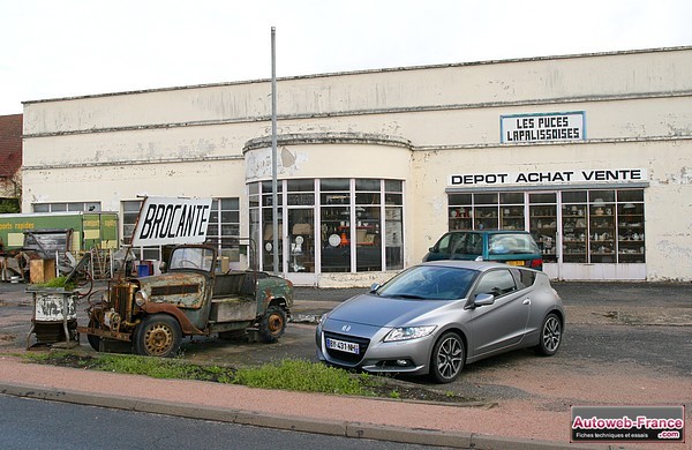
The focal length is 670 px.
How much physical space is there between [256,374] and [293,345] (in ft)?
11.2

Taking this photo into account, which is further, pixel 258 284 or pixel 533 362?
pixel 258 284

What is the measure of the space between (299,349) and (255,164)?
36.0 ft

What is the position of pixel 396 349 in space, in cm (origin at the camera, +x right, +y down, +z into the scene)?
(60, 148, 800)

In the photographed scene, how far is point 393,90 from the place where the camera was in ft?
76.7

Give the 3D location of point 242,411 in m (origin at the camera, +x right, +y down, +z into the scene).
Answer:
(-1.03, 1.86, 6.68)

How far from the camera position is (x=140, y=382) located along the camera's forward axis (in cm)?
793

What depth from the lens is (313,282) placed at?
2002cm

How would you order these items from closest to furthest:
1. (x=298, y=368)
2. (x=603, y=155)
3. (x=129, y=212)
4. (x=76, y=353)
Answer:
(x=298, y=368) → (x=76, y=353) → (x=603, y=155) → (x=129, y=212)

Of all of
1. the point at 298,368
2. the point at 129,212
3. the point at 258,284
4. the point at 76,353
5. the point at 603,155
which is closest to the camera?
the point at 298,368

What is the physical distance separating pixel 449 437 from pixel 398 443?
46cm

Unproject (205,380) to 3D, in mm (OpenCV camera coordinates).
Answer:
(-1690, 1871, 8055)

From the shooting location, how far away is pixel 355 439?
614 centimetres

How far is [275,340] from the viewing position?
11.5 m

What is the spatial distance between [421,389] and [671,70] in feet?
59.5

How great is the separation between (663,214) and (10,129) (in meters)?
32.4

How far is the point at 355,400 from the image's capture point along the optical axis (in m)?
7.04

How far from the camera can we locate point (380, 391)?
7430 millimetres

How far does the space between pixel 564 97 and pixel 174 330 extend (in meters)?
16.7

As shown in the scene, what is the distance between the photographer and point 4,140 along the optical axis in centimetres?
3509

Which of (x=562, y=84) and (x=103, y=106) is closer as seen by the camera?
(x=562, y=84)

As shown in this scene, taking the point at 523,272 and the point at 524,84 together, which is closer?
the point at 523,272

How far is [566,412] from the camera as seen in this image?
685 centimetres
